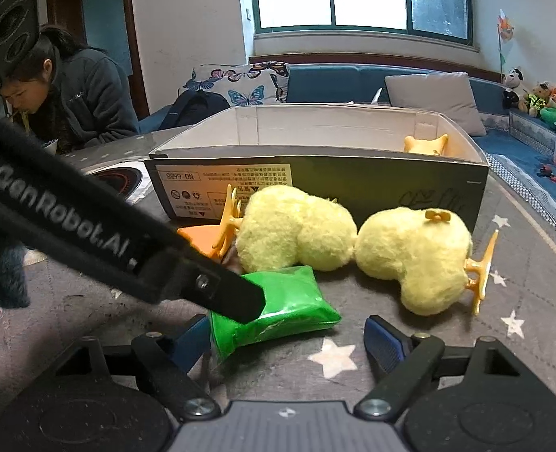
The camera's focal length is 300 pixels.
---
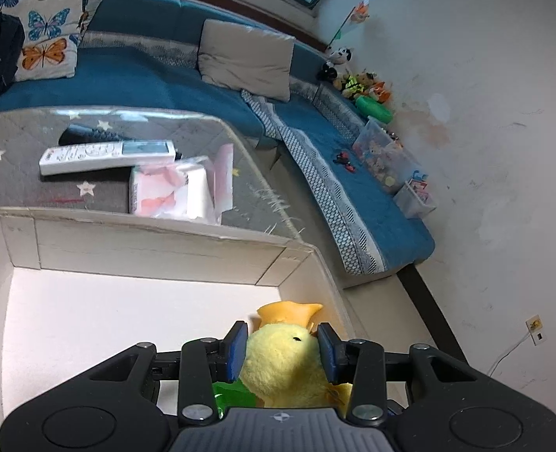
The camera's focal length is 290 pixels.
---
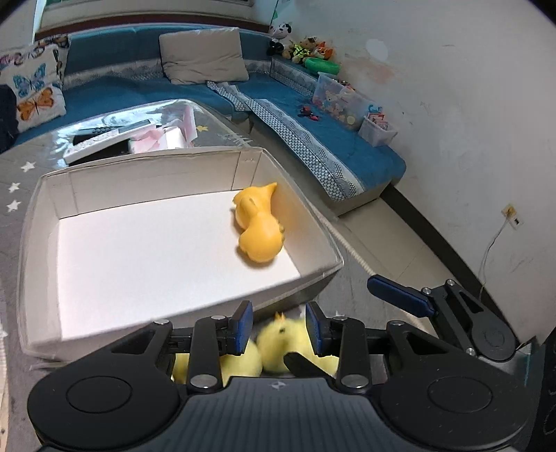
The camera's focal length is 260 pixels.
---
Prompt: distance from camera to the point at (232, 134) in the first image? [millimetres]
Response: 405

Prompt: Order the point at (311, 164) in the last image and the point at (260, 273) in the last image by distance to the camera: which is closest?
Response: point at (260, 273) in the last image

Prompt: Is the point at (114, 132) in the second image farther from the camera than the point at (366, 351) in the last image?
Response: yes

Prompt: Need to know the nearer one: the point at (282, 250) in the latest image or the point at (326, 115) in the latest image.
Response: point at (282, 250) in the latest image

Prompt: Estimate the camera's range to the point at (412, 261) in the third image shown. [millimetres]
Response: 1524

